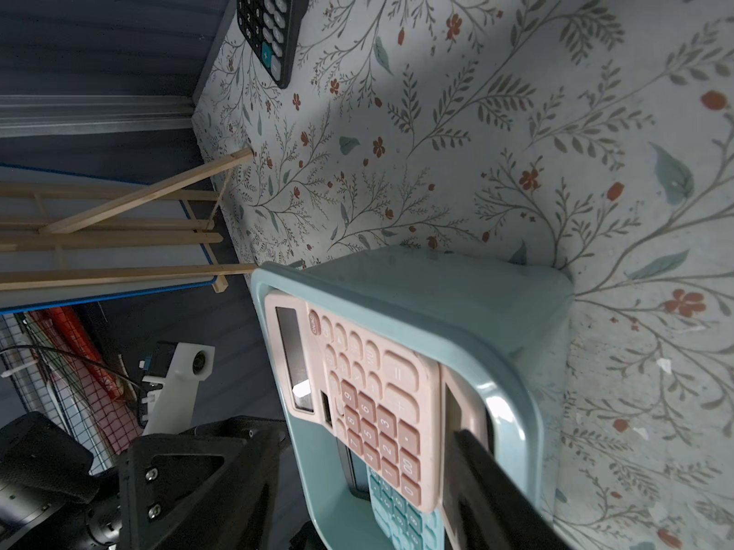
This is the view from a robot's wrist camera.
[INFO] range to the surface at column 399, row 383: 15.6 cm
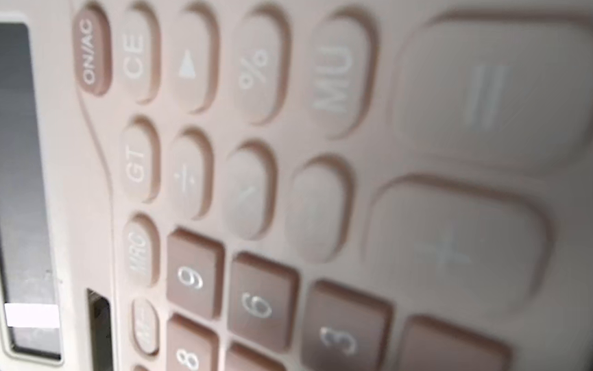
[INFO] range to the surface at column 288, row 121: 8.4 cm
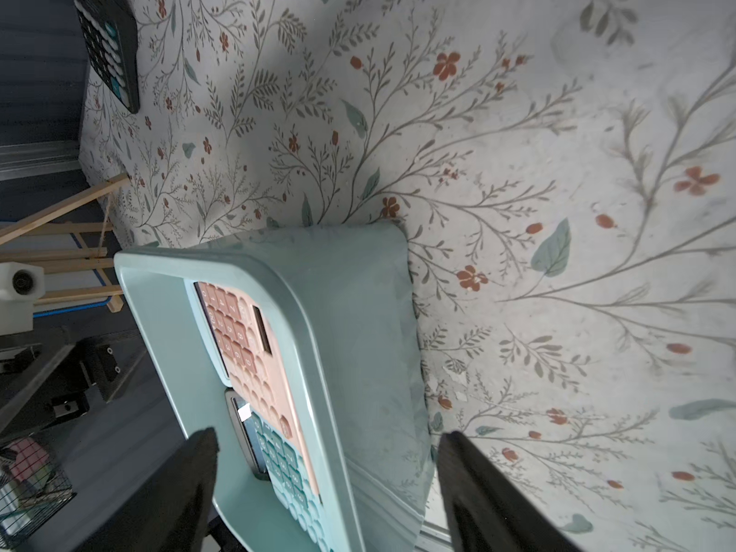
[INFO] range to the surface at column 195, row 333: 31.5 cm
